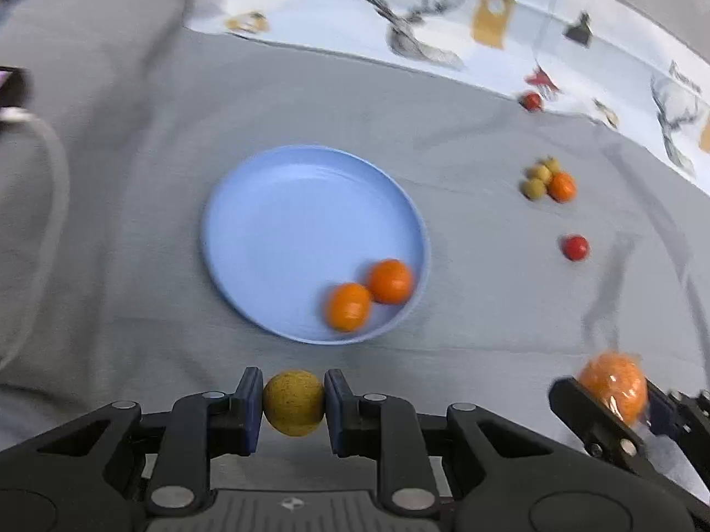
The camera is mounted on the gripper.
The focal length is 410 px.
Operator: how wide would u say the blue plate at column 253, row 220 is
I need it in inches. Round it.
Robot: About 8in.
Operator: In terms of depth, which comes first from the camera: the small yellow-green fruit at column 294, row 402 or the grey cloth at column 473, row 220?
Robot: The small yellow-green fruit sits closer.
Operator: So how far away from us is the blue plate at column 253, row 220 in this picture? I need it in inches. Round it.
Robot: About 14in from the camera.
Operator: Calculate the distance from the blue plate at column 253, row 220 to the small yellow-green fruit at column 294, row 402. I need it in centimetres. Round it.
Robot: approx 25cm
